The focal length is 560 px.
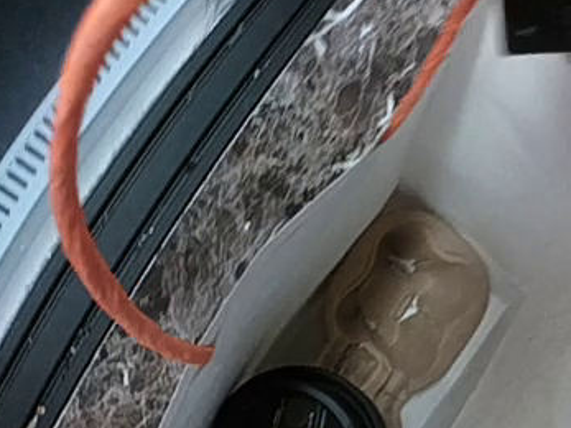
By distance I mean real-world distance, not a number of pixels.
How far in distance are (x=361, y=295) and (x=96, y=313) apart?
0.18 meters

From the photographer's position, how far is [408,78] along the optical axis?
0.42 metres

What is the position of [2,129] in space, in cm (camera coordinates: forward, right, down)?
(35.8, -19.8, -6.0)

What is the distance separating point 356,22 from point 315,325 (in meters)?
0.23

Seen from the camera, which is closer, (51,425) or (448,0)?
(51,425)

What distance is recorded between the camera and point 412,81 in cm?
42.2

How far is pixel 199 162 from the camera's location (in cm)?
38.9

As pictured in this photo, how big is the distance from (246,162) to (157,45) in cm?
10.7

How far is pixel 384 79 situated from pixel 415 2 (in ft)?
0.26

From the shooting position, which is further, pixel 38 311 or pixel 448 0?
pixel 448 0

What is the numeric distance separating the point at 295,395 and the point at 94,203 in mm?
199

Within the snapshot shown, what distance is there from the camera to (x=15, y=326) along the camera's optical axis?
0.35m

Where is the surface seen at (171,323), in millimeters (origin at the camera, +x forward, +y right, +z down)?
(370, -77, 73)

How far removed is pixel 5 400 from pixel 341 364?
0.756 ft

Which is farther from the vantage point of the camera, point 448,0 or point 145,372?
point 448,0

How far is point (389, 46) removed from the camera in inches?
16.62

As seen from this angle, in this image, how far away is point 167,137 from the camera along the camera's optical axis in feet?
1.26

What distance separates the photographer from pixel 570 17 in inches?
2.95

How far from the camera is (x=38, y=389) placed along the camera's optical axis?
34.7 cm

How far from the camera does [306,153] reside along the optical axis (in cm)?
40.0

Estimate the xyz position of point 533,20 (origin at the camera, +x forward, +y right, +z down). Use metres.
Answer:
(0.081, 0.039, -0.032)
